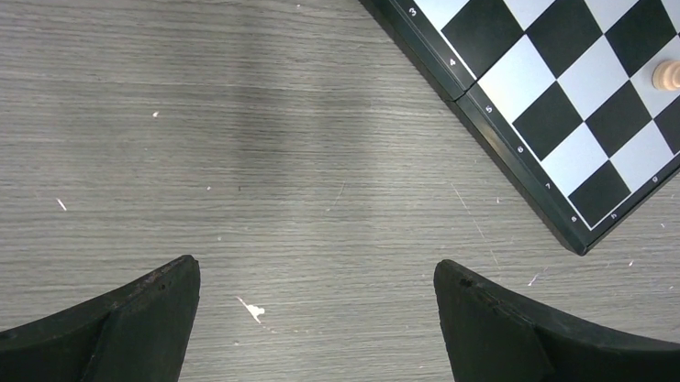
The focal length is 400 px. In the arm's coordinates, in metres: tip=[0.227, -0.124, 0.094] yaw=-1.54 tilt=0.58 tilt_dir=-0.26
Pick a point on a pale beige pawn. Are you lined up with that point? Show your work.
Pale beige pawn: at (674, 77)
Going straight down, the gripper lands at: (290, 205)
Offset right in the image: about 0.201 m
Offset up in the image: about 0.071 m
Image right, in the arm's axes = (cos(yaw), sin(yaw)) = (cos(-1.54), sin(-1.54)) = (0.031, -1.000)
Image up, in the arm's axes = (-sin(yaw), cos(yaw)) = (1.000, 0.031)
Move = offset right * image right + offset up * image up = 0.201 * (0.031, -1.000) + 0.071 * (1.000, 0.031) = (0.077, -0.199) m
Goal = tip + move = (0.227, -0.124) + (0.077, -0.199) = (0.304, -0.323) m
Distance to move = sqrt(0.077^2 + (-0.199)^2) = 0.213 m
Lined up (within 0.02 m)? 0.213 >= 0.02, so no
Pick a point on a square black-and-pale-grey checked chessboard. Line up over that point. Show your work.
Square black-and-pale-grey checked chessboard: at (540, 63)
Going straight down, the gripper lands at: (290, 205)
Offset right in the image: about 0.127 m
Offset up in the image: about 0.077 m
Image right, in the arm's axes = (cos(yaw), sin(yaw)) = (cos(-1.54), sin(-1.54)) = (0.031, -1.000)
Image up, in the arm's axes = (-sin(yaw), cos(yaw)) = (1.000, 0.031)
Move = offset right * image right + offset up * image up = 0.127 * (0.031, -1.000) + 0.077 * (1.000, 0.031) = (0.081, -0.125) m
Goal = tip + move = (0.227, -0.124) + (0.081, -0.125) = (0.308, -0.249) m
Distance to move = sqrt(0.081^2 + (-0.125)^2) = 0.149 m
Already lined up (within 0.02 m)? 0.149 >= 0.02, so no
